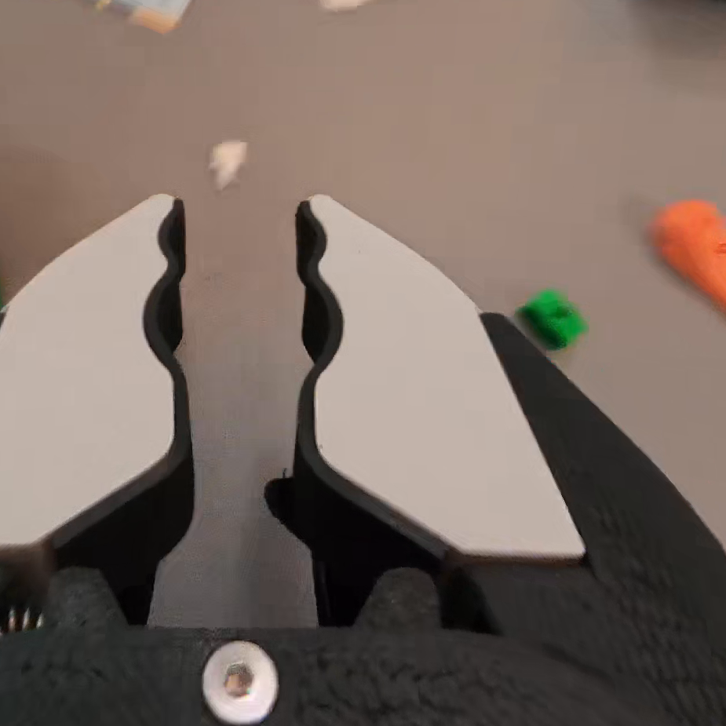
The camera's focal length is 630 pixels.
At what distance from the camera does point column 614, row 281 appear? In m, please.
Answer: 0.220m.
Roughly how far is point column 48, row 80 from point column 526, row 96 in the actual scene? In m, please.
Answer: 0.169m.
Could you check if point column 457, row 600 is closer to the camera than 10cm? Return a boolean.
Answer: True
